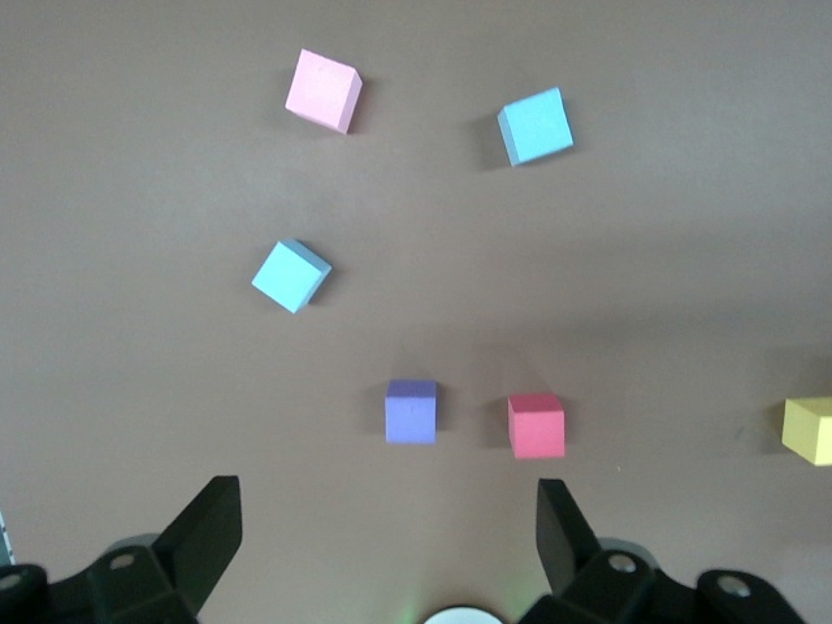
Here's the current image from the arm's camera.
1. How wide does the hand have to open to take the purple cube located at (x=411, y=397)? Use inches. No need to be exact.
2 in
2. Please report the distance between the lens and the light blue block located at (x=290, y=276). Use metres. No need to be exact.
Looks like 0.58 m.
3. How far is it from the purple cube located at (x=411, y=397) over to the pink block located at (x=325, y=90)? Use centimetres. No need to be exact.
Around 36 cm, point to point.
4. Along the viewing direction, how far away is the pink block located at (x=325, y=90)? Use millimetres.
Its depth is about 535 mm.
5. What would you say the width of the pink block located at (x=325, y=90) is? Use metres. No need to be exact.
Just about 0.07 m.
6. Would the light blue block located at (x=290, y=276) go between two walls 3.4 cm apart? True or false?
False
